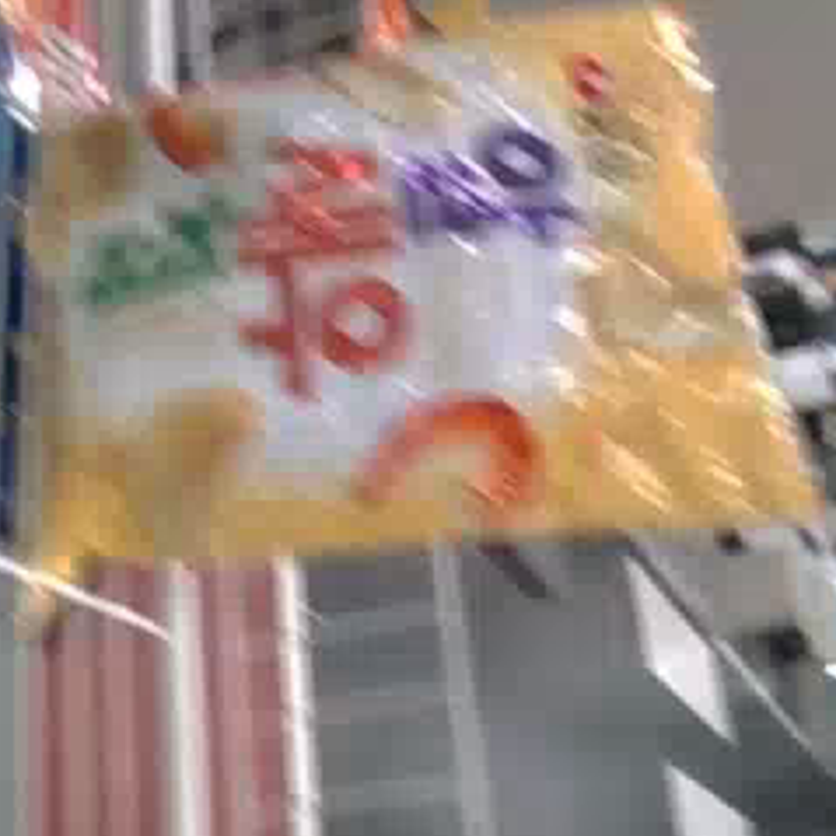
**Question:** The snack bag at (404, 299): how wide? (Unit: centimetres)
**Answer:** I'd estimate 20.3 centimetres.

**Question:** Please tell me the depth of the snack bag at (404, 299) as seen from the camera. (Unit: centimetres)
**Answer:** Roughly 39.4 centimetres.

